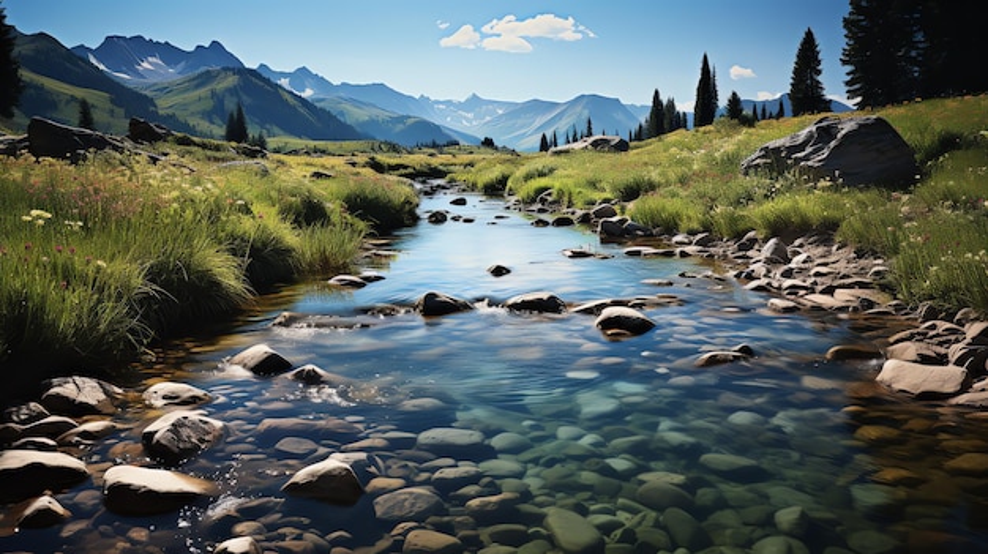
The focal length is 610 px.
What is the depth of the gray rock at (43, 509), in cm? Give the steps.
Opposite edges: (16, 526), (66, 508)
True size ≈ 30.4 cm
Size in pixels = sqrt((66 - 16)^2 + (526 - 508)^2) = 53 px
Distance from the camera = focal length * true size / size in pixels = 610 * 30.4 / 53 = 349.9 cm
